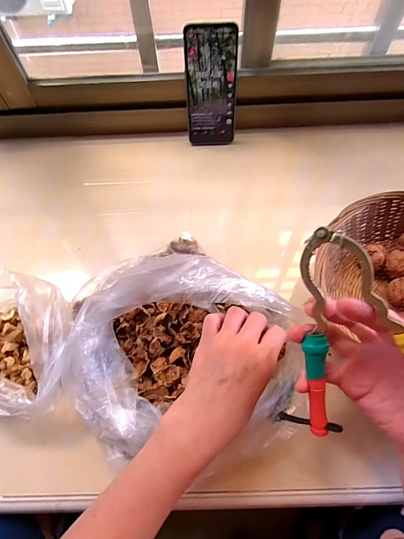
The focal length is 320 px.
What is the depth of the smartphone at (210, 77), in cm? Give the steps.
Edges: (210, 23), (214, 145)
True size across the line of sight ≈ 18.8 cm
Size in pixels = √((214 − 210)² + (145 − 23)²) = 122 px
Depth = focal length × true size ÷ size in pixels = 320 × 18.8 ÷ 122 = 49.3 cm
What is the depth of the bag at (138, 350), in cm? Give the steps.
Edges: (67, 354), (301, 353)
True size across the line of sight ≈ 23.4 cm
Size in pixels = √((301 − 67)² + (354 − 353)²) = 234 px
Depth = focal length × true size ÷ size in pixels = 320 × 23.4 ÷ 234 = 32.0 cm
